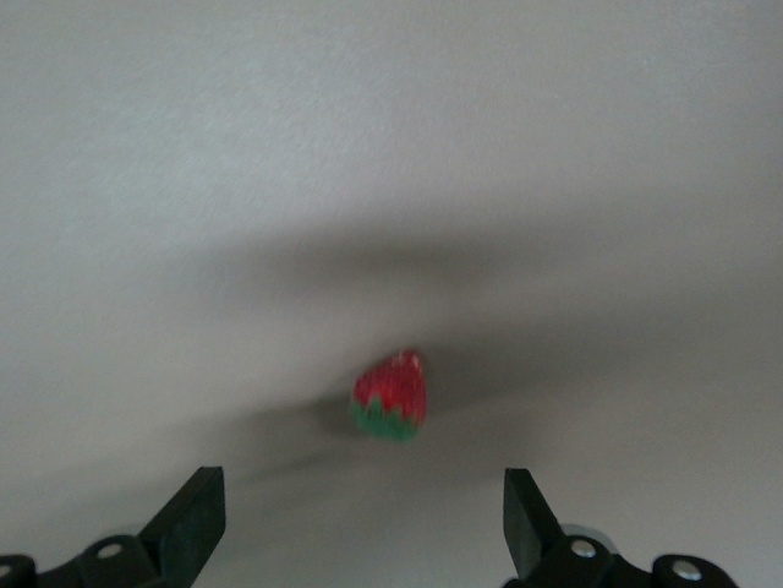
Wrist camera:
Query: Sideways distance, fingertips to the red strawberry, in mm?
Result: 8 to the right
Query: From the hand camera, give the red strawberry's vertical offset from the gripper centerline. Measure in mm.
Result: 24 up
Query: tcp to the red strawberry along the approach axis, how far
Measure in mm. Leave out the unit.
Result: 18
